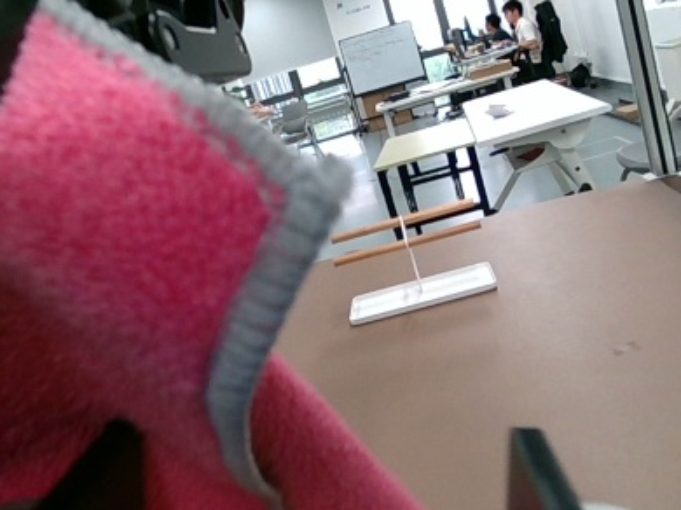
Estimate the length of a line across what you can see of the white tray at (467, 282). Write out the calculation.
Actual size ≈ 23.1 cm
Opposite edges: (351, 311), (495, 274)
Apparent size = √((495 - 351)² + (311 - 274)²) = 149 px
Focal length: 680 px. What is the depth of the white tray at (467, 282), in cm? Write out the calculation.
Depth = focal length · actual size / apparent size = 680 · 23.1 / 149 = 105.4 cm
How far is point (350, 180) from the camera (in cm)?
11.4
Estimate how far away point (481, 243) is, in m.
1.261
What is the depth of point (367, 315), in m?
1.037
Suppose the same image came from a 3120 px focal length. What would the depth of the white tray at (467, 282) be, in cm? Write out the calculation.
Depth = focal length · actual size / apparent size = 3120 · 23.1 / 149 = 483.7 cm
